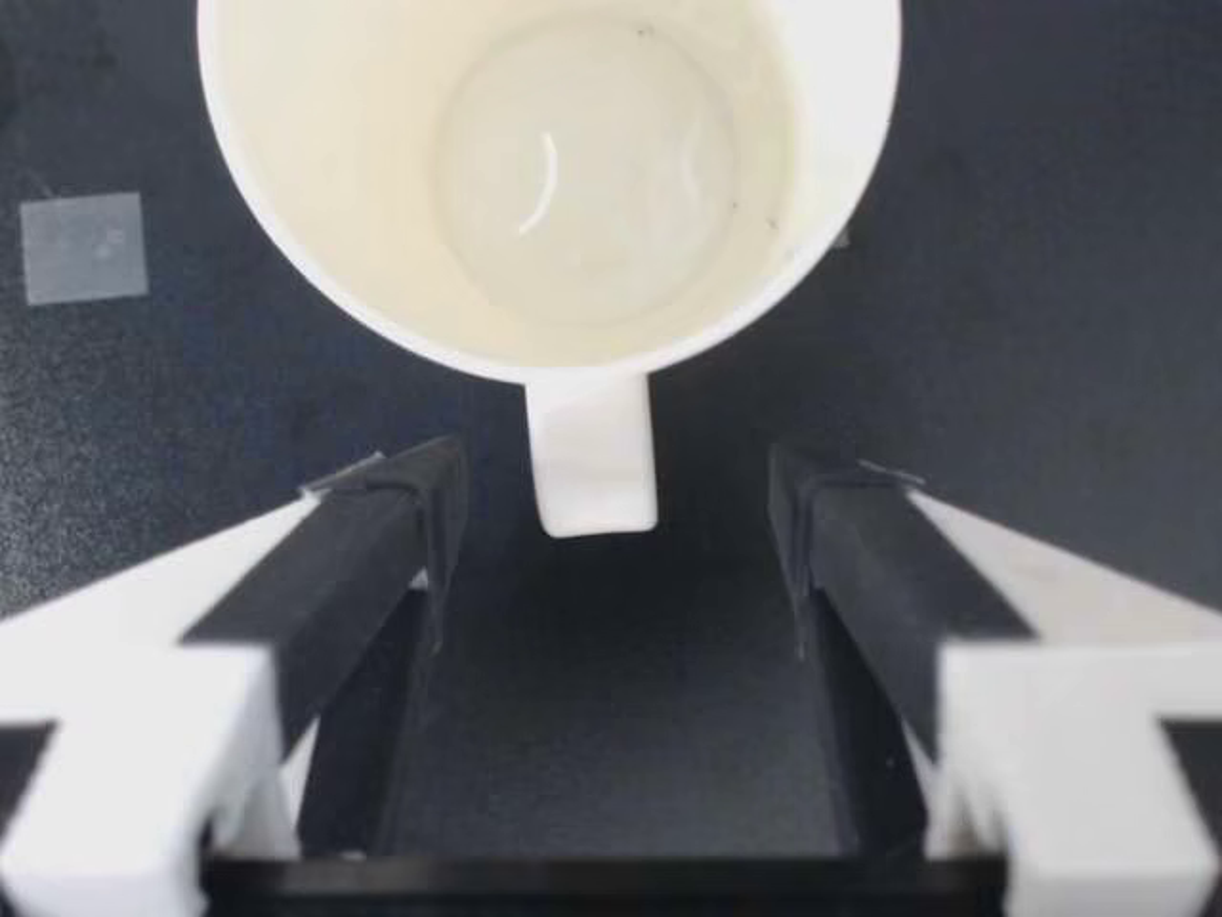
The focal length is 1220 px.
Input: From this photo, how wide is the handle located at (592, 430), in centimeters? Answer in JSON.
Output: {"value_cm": 1.5}
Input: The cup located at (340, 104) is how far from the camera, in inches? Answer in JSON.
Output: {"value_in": 6.8}
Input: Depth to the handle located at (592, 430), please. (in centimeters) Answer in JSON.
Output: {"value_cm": 15.0}
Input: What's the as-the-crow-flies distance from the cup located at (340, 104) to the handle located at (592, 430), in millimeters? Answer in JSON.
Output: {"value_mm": 63}
